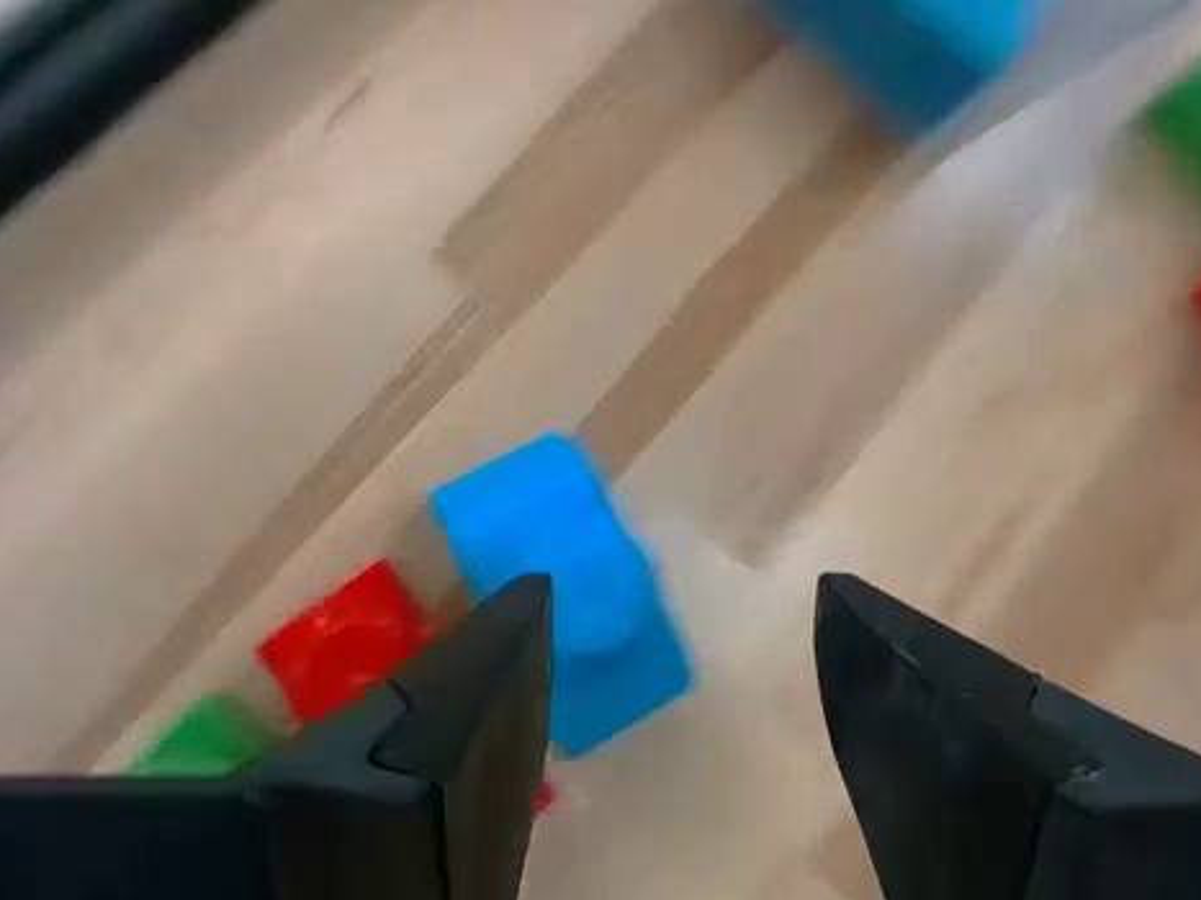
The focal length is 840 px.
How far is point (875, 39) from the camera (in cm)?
21.1
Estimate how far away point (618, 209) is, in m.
0.210
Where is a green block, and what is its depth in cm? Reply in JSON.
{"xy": [214, 741], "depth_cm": 15.9}
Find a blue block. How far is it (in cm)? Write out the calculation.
Pixel: (523, 513)
Endpoints: (497, 462), (638, 719)
Span in the image = sqrt((638 - 497)^2 + (719 - 462)^2) = 293 px
Physical span ≈ 5.8 cm
Depth = focal length * physical span / span in the image = 840 * 5.8 / 293 = 16.6 cm
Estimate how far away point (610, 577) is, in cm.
15.8
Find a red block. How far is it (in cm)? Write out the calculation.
Pixel: (345, 641)
Endpoints: (280, 686), (413, 598)
Span in the image = sqrt((413 - 280)^2 + (686 - 598)^2) = 159 px
Physical span ≈ 3.0 cm
Depth = focal length * physical span / span in the image = 840 * 3.0 / 159 = 15.8 cm
